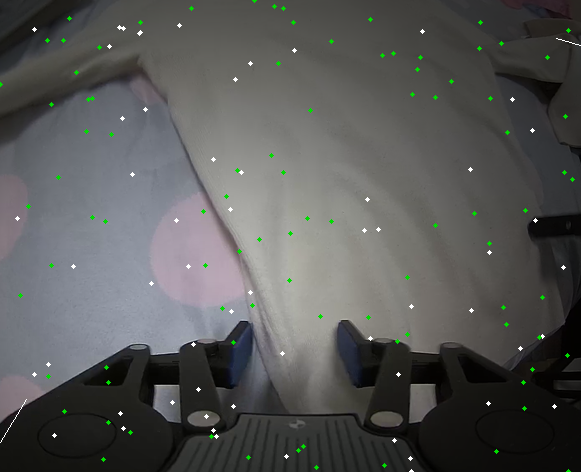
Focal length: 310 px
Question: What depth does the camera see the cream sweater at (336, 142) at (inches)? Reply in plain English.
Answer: It's 8.6 inches away.

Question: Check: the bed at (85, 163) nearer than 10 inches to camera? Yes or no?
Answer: Yes.

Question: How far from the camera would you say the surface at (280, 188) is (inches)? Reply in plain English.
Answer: Estimated at 7.8 inches.

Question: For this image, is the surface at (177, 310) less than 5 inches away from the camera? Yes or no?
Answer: No.

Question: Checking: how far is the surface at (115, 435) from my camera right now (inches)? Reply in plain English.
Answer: 1.8 inches.

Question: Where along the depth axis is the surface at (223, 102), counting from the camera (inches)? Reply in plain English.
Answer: The camera is 8.2 inches from the surface at (223, 102).

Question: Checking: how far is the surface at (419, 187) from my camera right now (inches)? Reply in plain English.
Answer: Maybe 8.8 inches.

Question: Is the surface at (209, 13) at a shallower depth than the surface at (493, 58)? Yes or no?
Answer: Yes.

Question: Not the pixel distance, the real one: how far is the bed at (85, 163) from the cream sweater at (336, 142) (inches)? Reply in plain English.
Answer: Just about 7.3 inches.

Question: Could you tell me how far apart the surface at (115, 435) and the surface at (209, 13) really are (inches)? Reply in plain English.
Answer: Best guess: 13.5 inches.

